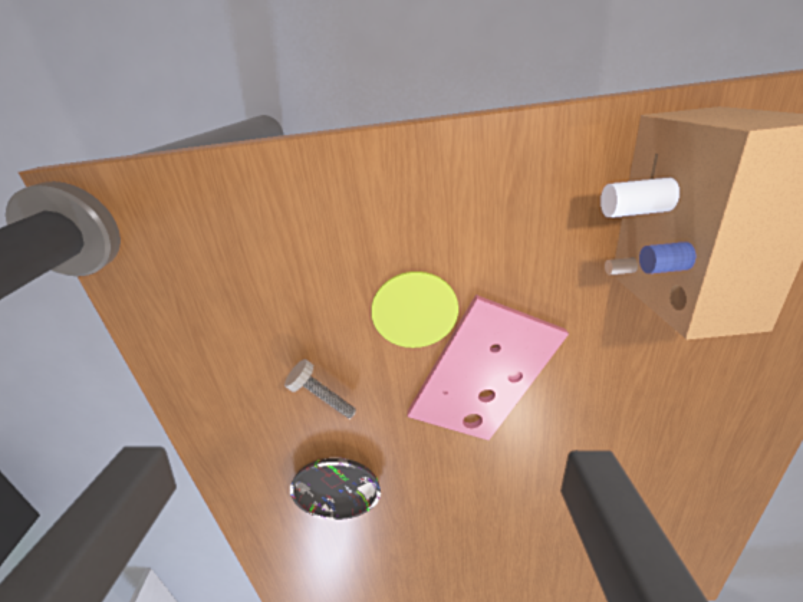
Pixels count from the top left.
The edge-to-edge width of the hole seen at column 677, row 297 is 2cm.
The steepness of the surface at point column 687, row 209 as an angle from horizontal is 90°.
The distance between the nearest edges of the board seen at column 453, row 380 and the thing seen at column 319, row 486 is 10cm.
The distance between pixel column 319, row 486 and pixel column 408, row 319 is 31cm.
